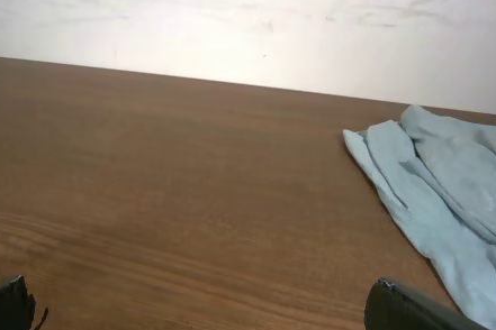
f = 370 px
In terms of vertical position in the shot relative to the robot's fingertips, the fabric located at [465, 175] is further up.
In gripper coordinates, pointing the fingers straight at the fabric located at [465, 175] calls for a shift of 27.9cm right and 10.0cm down.
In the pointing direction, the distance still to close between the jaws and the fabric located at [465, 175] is 27.1cm.
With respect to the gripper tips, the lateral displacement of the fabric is 27.9cm right.
